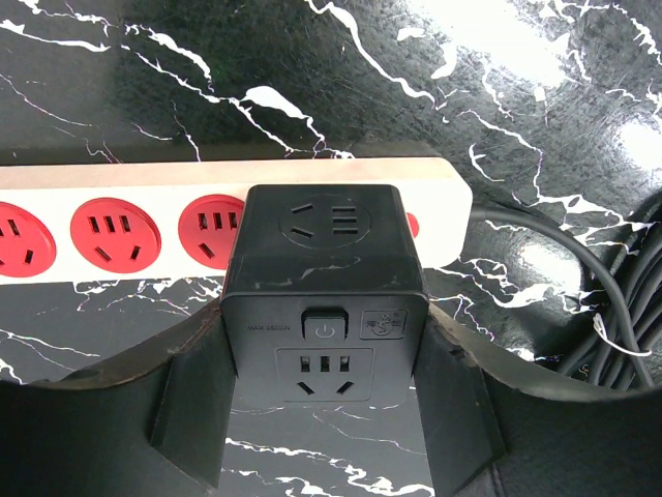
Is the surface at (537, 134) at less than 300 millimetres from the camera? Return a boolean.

True

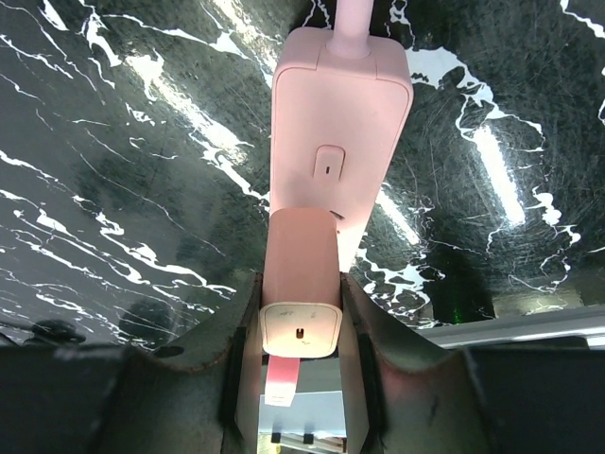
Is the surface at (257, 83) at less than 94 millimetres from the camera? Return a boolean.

False

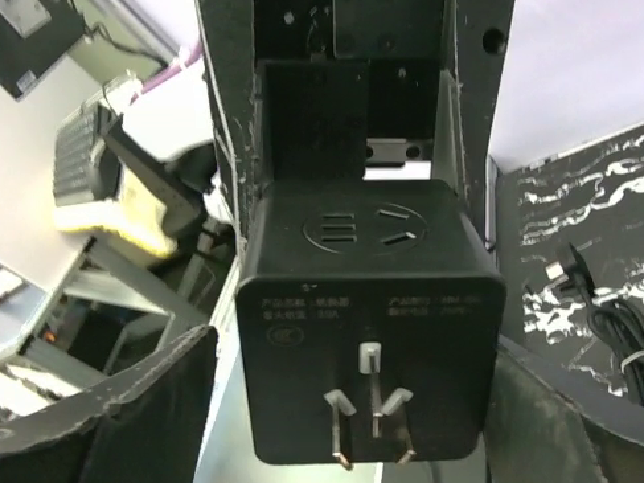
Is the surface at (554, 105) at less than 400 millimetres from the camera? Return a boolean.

False

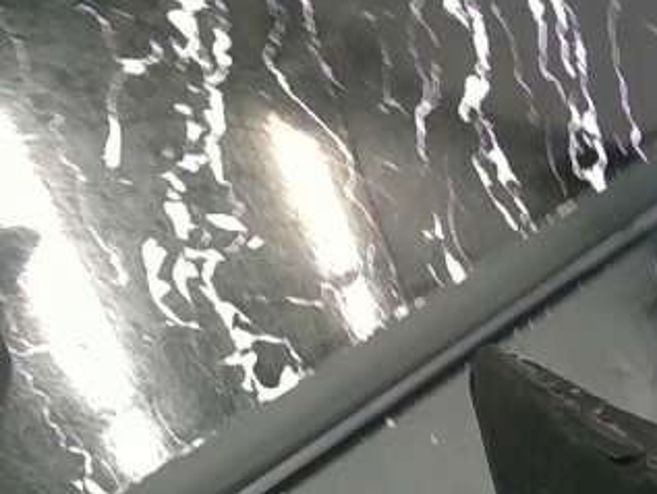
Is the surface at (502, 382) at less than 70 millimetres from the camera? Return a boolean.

False

